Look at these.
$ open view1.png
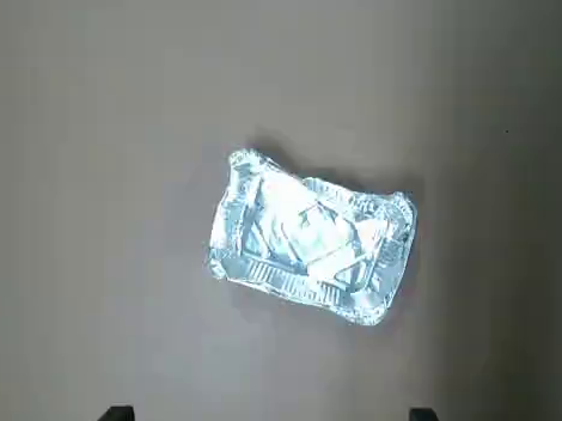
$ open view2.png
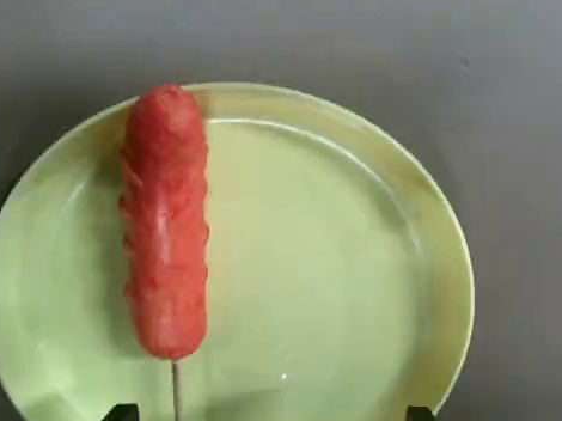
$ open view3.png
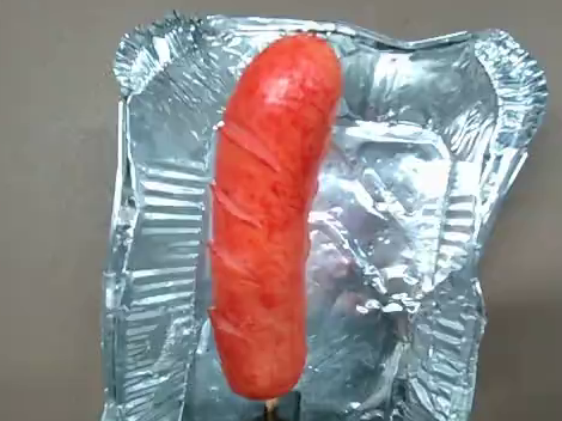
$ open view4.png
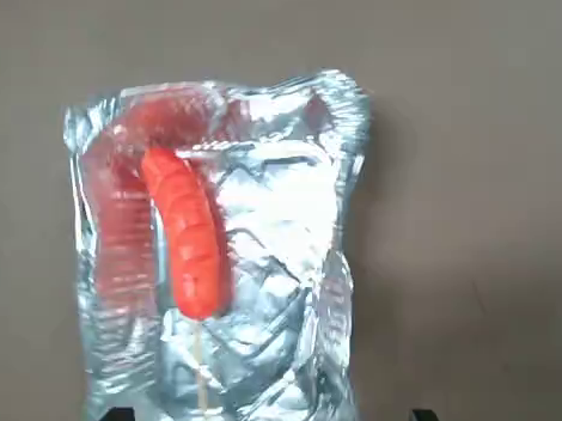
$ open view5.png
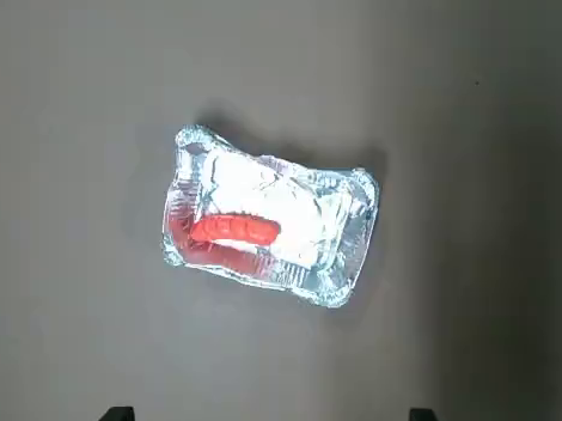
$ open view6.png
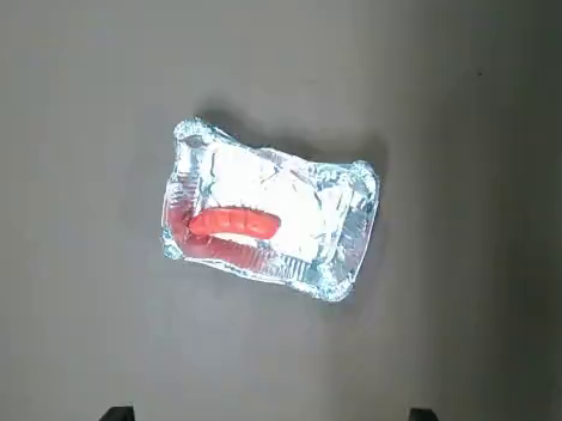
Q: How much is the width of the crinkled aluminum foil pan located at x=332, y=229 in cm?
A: Approximately 14.4 centimetres.
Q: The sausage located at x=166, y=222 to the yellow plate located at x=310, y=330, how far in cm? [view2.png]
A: They're about 8.4 centimetres apart.
